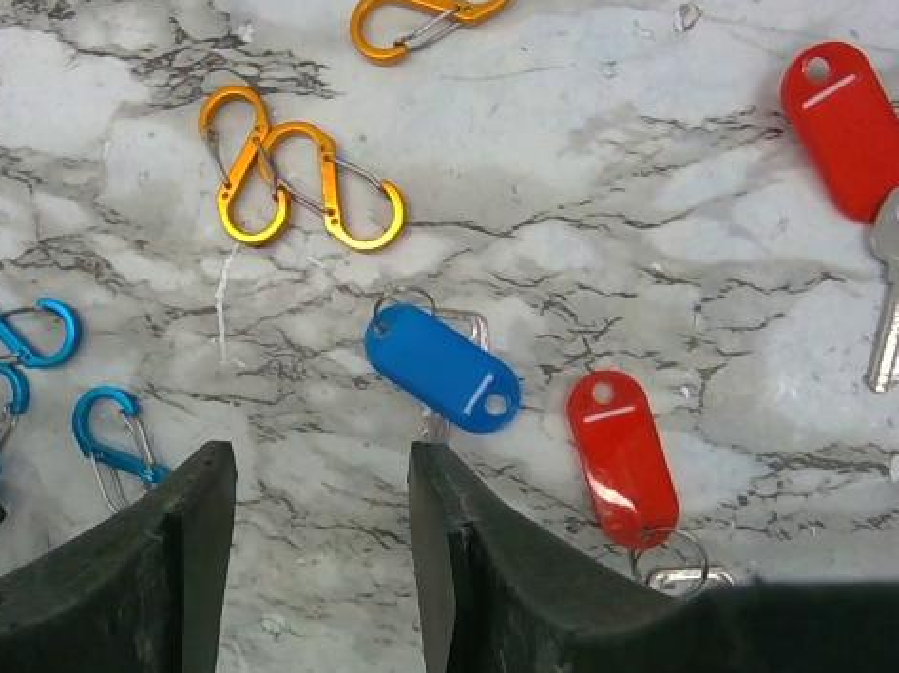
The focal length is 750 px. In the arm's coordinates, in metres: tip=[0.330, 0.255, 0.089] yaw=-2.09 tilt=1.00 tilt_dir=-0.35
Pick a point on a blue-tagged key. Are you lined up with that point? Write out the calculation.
Blue-tagged key: at (443, 367)
Spot straight below the gripper: (390, 449)
Error right in the picture ≈ 0.017 m
Error up in the picture ≈ 0.023 m
Picture right, in the arm's axes = (cos(yaw), sin(yaw)) = (cos(-2.09), sin(-2.09)) = (-0.496, -0.868)
Picture up, in the arm's axes = (-sin(yaw), cos(yaw)) = (0.868, -0.496)
Move = error right × picture right + error up × picture up = 0.017 × (-0.496, -0.868) + 0.023 × (0.868, -0.496) = (0.012, -0.026) m
Goal = tip + move = (0.330, 0.255) + (0.012, -0.026) = (0.342, 0.229) m
Distance to move = √(0.012² + (-0.026)²) = 0.029 m
Lined up (within 0.02 m)? 0.029 ≥ 0.02, so no
